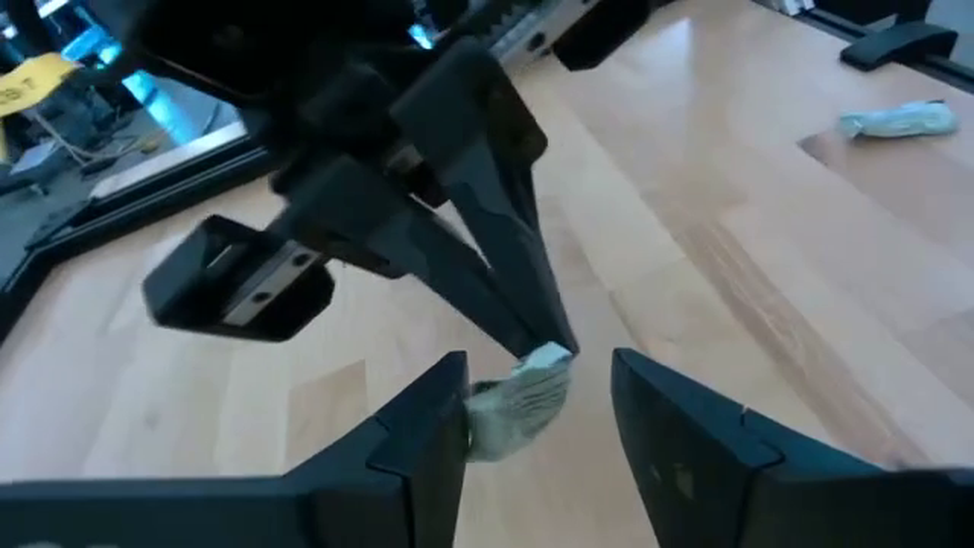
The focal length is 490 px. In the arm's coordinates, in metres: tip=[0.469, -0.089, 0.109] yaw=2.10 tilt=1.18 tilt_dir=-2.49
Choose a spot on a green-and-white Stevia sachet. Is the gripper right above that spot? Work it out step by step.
Green-and-white Stevia sachet: at (516, 404)
Where the gripper would land: (536, 365)
Error right in the picture ~ -0.005 m
Error up in the picture ~ -0.010 m
Picture right, in the arm's axes = (cos(yaw), sin(yaw)) = (cos(2.10), sin(2.10)) = (-0.505, 0.863)
Picture up, in the arm's axes = (-sin(yaw), cos(yaw)) = (-0.863, -0.505)
Move = error right * picture right + error up * picture up = -0.005 * (-0.505, 0.863) + (-0.010) * (-0.863, -0.505) = (0.011, 0.001) m
Goal = tip + move = (0.469, -0.089) + (0.011, 0.001) = (0.480, -0.088) m
Length of the move = sqrt(0.011**2 + 0.001**2) = 0.011 m
Lined up (within 0.02 m)? 0.011 < 0.02, so yes
